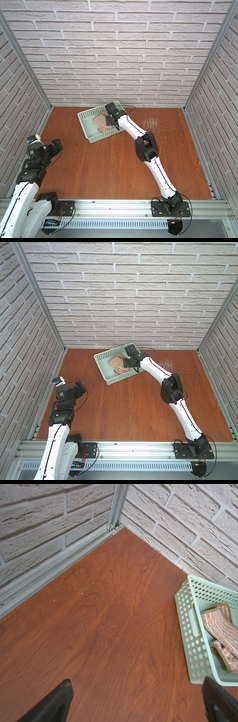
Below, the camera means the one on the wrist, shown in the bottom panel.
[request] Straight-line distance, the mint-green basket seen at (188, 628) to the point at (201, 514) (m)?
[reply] About 0.343 metres.
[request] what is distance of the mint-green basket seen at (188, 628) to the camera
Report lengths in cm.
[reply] About 30.8 centimetres.
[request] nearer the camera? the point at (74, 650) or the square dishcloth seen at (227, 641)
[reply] The point at (74, 650).
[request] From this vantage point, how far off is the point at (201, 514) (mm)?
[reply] About 388 millimetres.
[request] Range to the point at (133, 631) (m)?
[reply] About 0.306 metres.
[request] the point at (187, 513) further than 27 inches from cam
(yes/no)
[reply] No.
